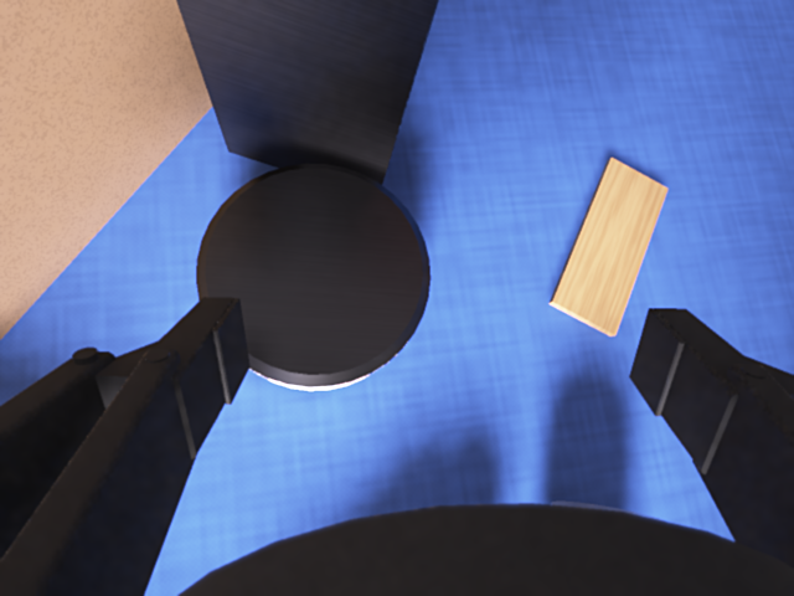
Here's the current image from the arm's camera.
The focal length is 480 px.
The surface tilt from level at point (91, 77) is 90 degrees.
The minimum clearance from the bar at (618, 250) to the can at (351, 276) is 0.063 meters.
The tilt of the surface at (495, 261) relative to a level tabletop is 0 degrees.
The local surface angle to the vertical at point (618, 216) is 90 degrees.
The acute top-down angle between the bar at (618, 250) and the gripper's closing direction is 65 degrees.
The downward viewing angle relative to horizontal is 74 degrees.
